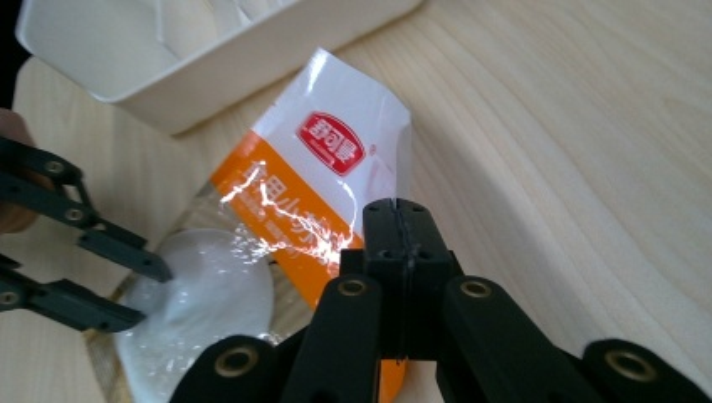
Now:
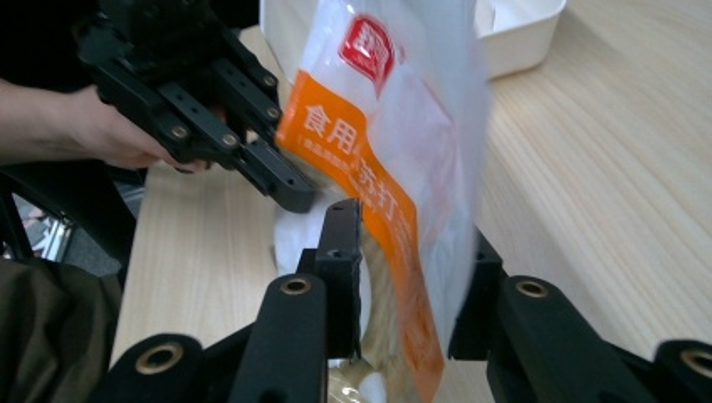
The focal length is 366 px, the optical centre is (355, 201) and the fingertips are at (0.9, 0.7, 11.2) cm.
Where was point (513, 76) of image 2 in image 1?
[391, 25]
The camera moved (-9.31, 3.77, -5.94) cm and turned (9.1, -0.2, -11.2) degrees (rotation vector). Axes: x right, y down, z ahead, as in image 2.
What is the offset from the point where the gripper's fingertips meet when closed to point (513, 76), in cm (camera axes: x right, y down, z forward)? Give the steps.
Match in image 1: (391, 25)
Lens distortion: small
Without the rotation = (391, 25) rotated by (-9.1, 0.2, 11.2) degrees = (416, 101)
Shift in x = 416 − 513 = -97 px
Pixels from centre = 416 − 355 = 61 px
Depth = (focal length × move right − pixels from centre × move ahead) / shift = (366 × (-9.31) − 61 × (-5.94)) / (-97) = (-3407.46 − (-362.34)) / (-97) = -3045.12 / (-97) = 31.4 cm
Right of the camera = (x − centre x) × depth / focal length = (513 − 355) × 31.4 / 366 = 13.6 cm
Down from the camera = (y − centre y) × depth / focal length = (76 − 201) × 31.4 / 366 = -10.7 cm
From the fingertips = (right, down, depth) − fingertips = (13.6, -10.7, 31.4) − (0.9, 0.7, 11.2) = (12.7, -11.4, 20.2) cm
Between the fingers? no
